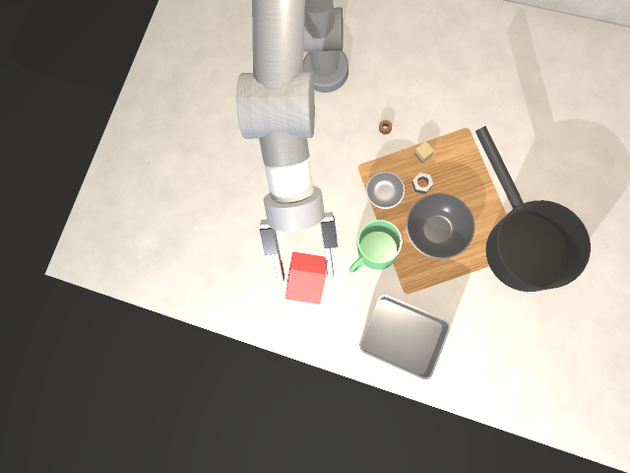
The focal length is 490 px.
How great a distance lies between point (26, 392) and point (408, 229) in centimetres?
153.1

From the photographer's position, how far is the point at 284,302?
1.041m

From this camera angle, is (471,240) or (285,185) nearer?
(285,185)

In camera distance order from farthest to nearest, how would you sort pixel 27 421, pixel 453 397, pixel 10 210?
pixel 10 210 → pixel 27 421 → pixel 453 397

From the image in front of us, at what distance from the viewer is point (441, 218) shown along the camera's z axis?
1042mm

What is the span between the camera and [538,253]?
1.010 metres

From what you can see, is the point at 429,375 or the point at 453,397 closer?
the point at 429,375

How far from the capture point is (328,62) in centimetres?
104.3

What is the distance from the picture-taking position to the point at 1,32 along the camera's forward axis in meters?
2.052

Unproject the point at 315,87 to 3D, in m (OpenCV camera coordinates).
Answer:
(0.001, -0.338, 1.110)

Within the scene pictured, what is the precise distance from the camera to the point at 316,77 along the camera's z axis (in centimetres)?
109.9

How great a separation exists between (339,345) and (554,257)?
18.81 inches

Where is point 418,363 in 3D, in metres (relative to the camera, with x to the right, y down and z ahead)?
(0.210, 0.255, 0.989)

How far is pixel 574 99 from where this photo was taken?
1073 millimetres

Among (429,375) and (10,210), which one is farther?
(10,210)

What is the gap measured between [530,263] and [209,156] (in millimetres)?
734

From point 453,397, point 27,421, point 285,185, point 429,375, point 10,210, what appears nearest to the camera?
point 285,185

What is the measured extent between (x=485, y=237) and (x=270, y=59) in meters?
0.655

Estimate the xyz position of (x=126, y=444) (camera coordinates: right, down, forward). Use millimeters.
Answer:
(-644, 711, 1674)

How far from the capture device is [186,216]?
1.098 metres

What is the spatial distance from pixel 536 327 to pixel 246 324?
1.948ft

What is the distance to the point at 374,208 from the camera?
1064 mm

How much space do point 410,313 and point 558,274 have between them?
310mm
